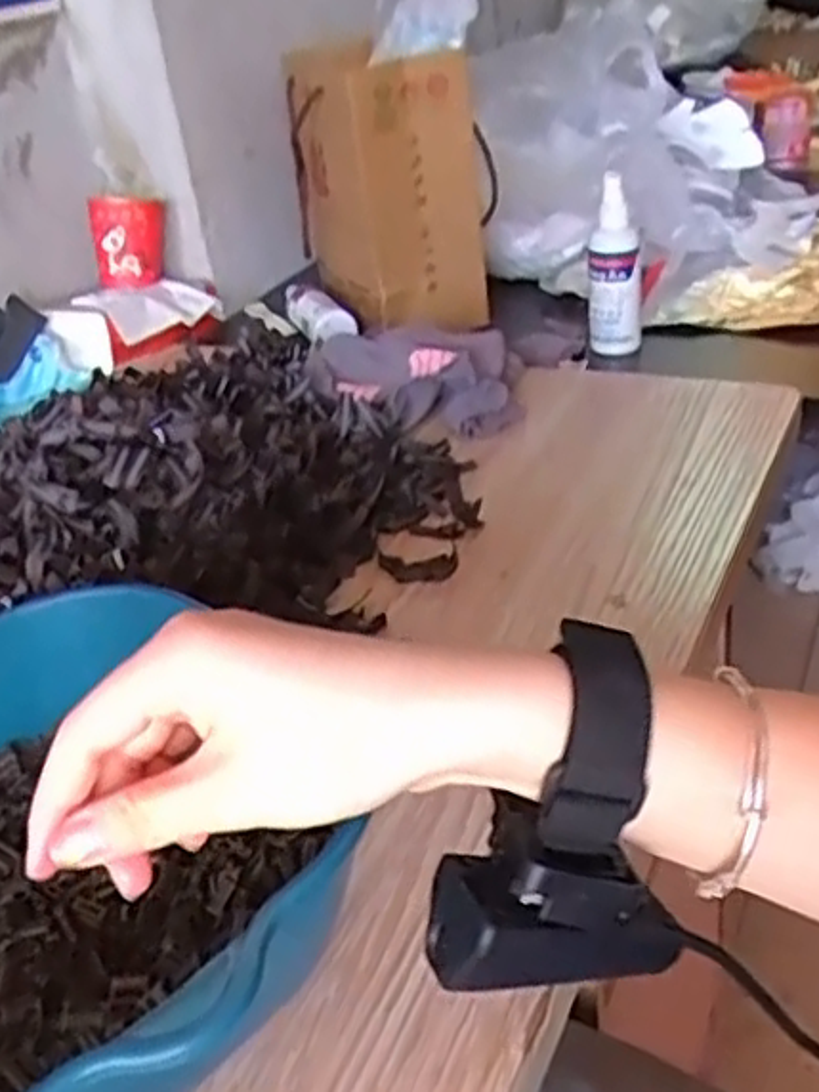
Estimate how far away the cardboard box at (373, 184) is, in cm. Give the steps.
Endpoints: (368, 39), (399, 326)
Real span ≈ 24.0 cm
Apparent span = √((399 − 368)² + (326 − 39)²) = 289 px
Focal length ≈ 1100 px
Distance from the camera = focal length × real span / apparent span = 1100 × 24.0 / 289 = 91.3 cm
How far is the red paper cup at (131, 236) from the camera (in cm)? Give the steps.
Endpoints: (126, 196), (126, 288)
Real span ≈ 8.2 cm
Apparent span = 288 − 196 = 92 px
Distance from the camera = focal length × real span / apparent span = 1100 × 8.2 / 92 = 98.0 cm
